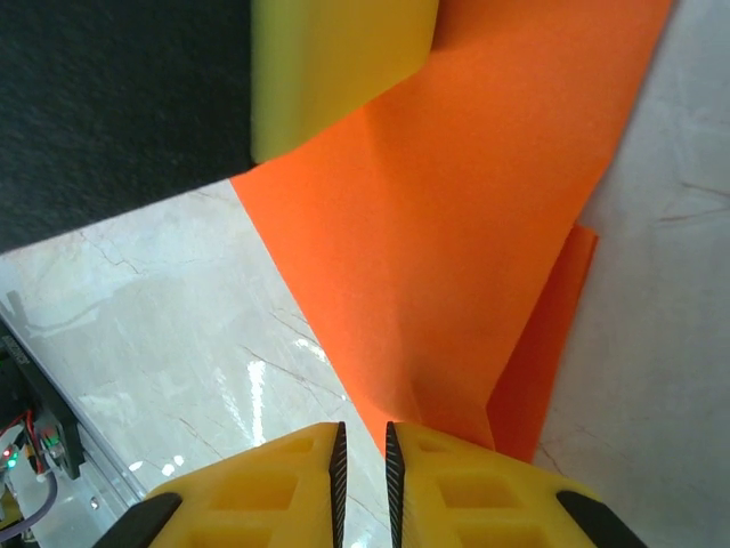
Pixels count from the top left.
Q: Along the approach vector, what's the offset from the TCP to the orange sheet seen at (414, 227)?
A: 0.5 inches.
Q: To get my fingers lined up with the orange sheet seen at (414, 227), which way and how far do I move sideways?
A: Something like 0.3 inches right.
